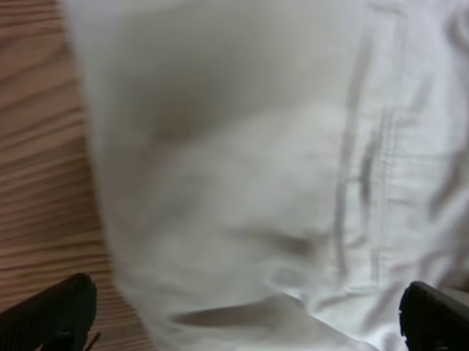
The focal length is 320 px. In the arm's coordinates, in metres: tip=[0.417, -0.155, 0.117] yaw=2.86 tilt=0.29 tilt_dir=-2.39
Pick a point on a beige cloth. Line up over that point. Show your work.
Beige cloth: at (327, 134)
Going straight down, the gripper lands at: (222, 194)
Offset right in the picture: about 0.071 m
Offset up in the picture: about 0.038 m
Picture right, in the arm's axes = (cos(yaw), sin(yaw)) = (cos(2.86), sin(2.86)) = (-0.961, 0.278)
Picture up, in the arm's axes = (-sin(yaw), cos(yaw)) = (-0.278, -0.961)
Move = offset right * picture right + offset up * picture up = 0.071 * (-0.961, 0.278) + 0.038 * (-0.278, -0.961) = (-0.079, -0.017) m
Goal = tip + move = (0.417, -0.155) + (-0.079, -0.017) = (0.338, -0.172) m
Distance to move = sqrt((-0.079)^2 + (-0.017)^2) = 0.081 m
Lined up already (within 0.02 m)? 0.081 >= 0.02, so no
